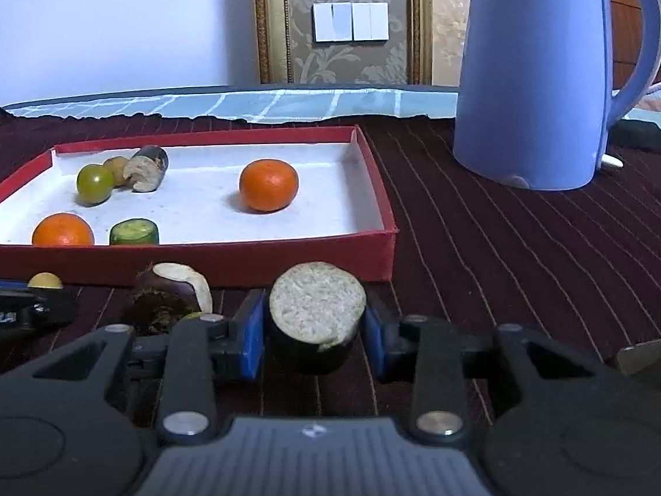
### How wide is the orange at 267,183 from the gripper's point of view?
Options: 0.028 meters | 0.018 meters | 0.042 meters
0.042 meters

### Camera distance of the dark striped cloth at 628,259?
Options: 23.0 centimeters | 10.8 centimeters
23.0 centimeters

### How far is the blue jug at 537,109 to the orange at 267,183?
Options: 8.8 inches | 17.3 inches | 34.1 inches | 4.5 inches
8.8 inches

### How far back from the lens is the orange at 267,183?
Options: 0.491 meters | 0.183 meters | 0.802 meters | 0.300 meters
0.300 meters

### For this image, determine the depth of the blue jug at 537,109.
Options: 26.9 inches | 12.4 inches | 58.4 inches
12.4 inches

